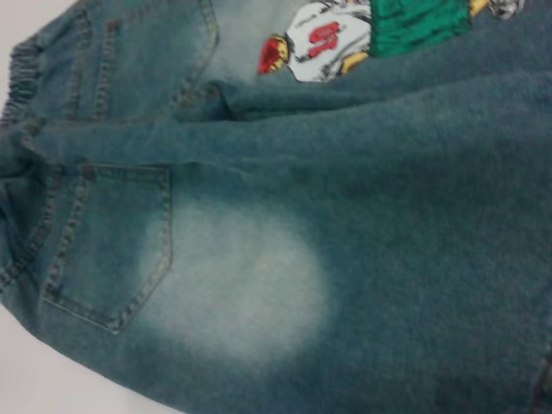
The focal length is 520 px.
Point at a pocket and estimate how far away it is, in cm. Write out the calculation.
Location: (112, 260)
Endpoints: (93, 323), (140, 167)
Apparent size = sqrt((140 - 93)^2 + (323 - 167)^2) = 163 px
True size: about 11.3 cm
Distance = focal length * true size / apparent size = 520 * 11.3 / 163 = 36.0 cm
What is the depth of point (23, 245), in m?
0.440
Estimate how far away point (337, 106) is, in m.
0.283
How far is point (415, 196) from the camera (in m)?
0.244
